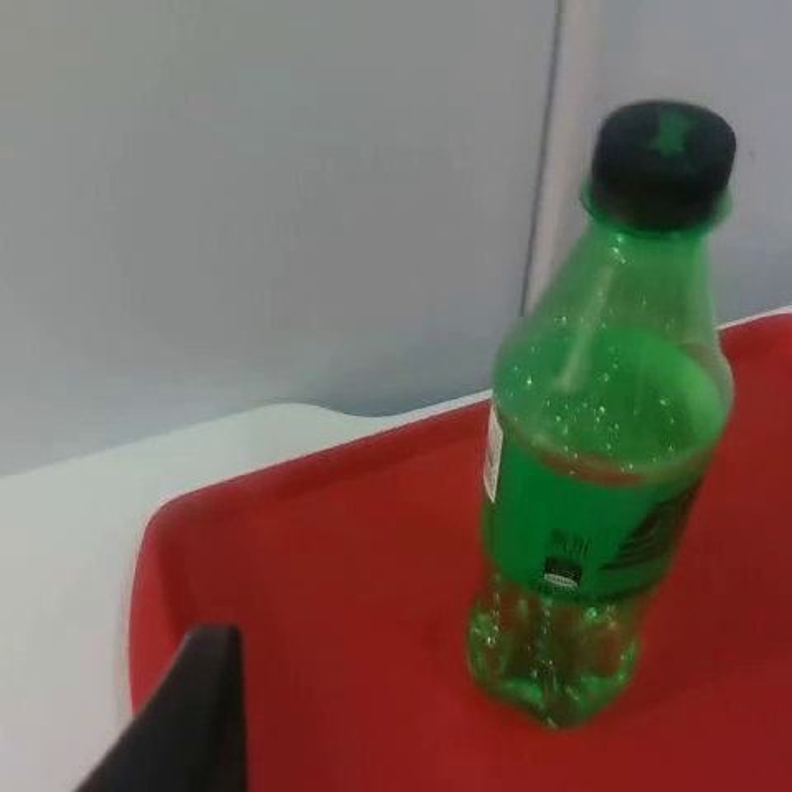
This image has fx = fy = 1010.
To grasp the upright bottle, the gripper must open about 5.9 centimeters.
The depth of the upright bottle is 25.9 centimeters.
